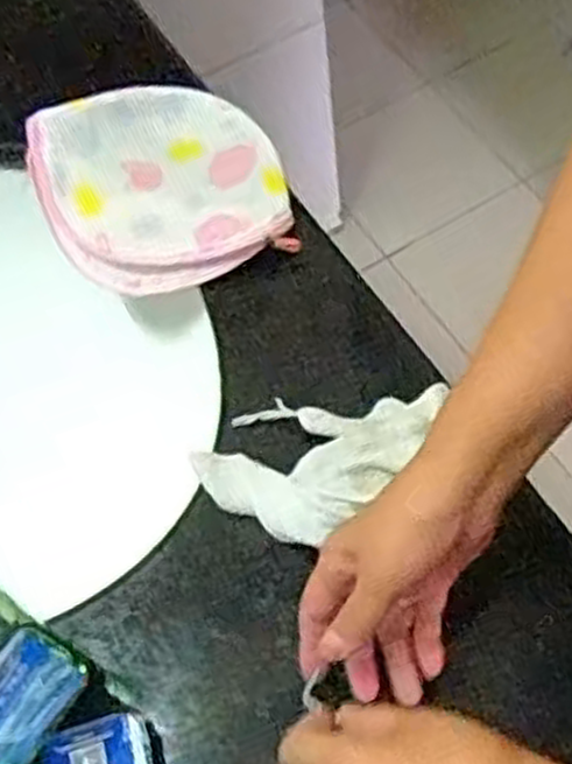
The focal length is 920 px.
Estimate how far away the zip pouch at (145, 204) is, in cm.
72.2
